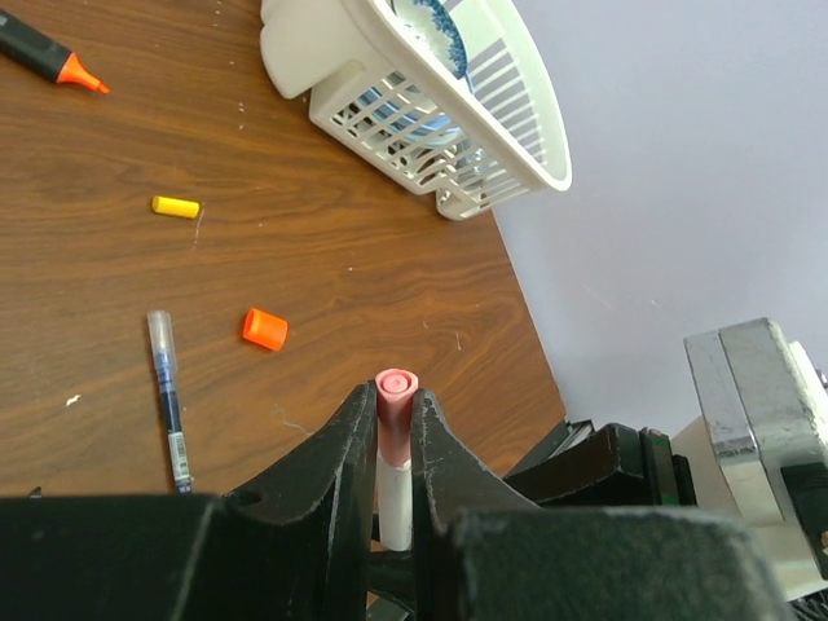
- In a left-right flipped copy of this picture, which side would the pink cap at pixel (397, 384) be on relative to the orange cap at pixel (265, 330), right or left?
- Left
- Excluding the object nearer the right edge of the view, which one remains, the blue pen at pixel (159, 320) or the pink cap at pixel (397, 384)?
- The blue pen
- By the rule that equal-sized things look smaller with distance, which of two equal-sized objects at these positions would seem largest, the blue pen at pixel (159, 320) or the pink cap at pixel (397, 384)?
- The pink cap
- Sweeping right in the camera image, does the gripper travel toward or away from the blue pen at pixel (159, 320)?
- Away from
